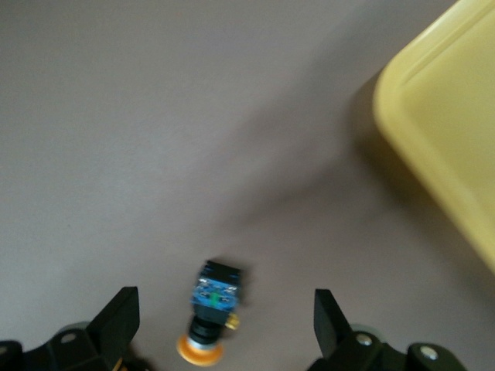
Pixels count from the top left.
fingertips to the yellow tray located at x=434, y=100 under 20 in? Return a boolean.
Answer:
true
